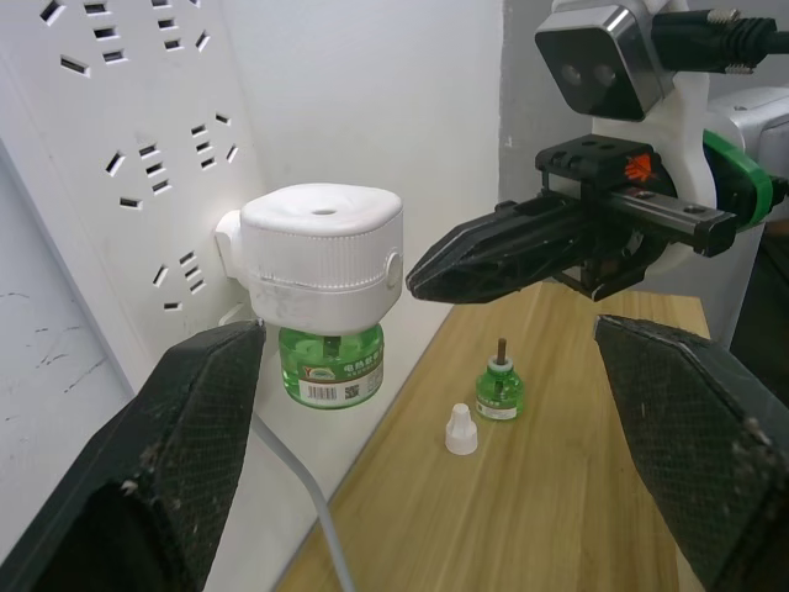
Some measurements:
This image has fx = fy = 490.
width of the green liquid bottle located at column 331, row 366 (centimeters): 3.8
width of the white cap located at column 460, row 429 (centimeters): 2.4
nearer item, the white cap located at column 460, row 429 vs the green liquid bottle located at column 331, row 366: green liquid bottle
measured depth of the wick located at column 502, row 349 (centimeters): 41.2
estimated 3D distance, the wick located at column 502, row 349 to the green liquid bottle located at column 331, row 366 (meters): 0.261
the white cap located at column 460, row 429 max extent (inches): 1.7
